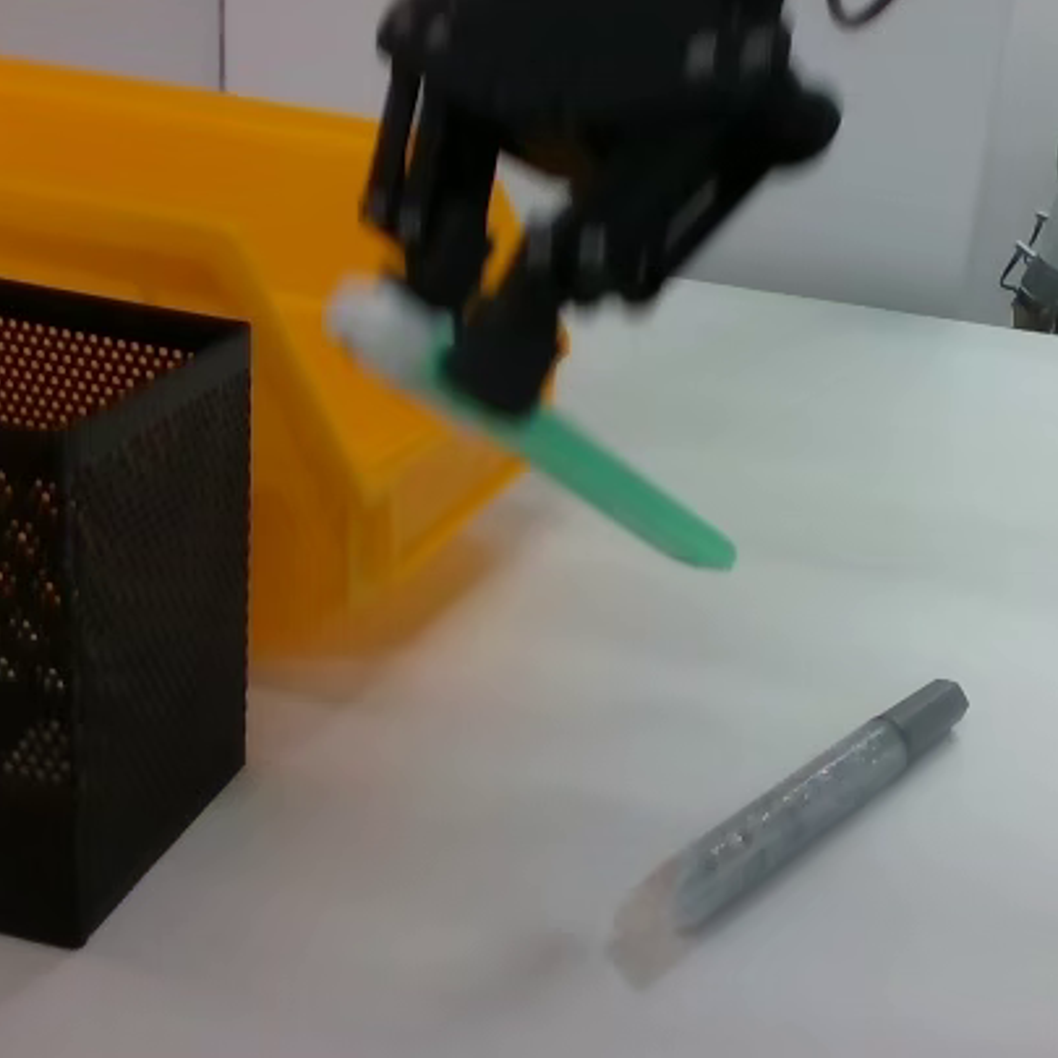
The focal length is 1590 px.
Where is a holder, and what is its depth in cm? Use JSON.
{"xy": [48, 586], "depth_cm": 28.4}
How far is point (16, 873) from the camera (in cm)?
30.8
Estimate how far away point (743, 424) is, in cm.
62.2
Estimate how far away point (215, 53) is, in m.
0.84
